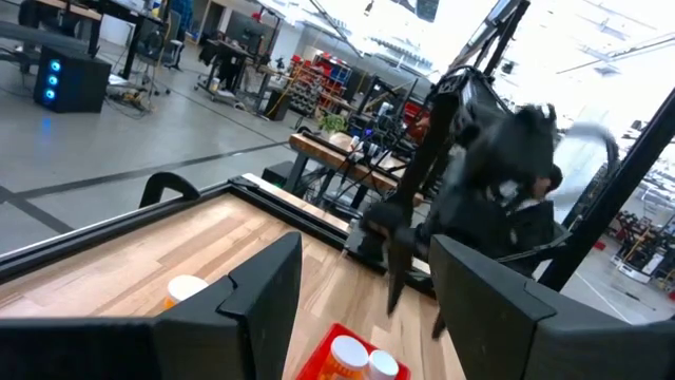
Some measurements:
1. How far is pixel (237, 124) from where the picture was taken?
Approximately 5.2 m.
2. How far is pixel (436, 287) from where the picture was taken?
Approximately 0.1 m.
3. How far is pixel (284, 154) from where the picture was taken?
Approximately 4.8 m.
4. How far is pixel (74, 171) from where the picture was taken?
Approximately 2.3 m.
5. How far is pixel (31, 48) from where the picture was taken?
Approximately 3.3 m.
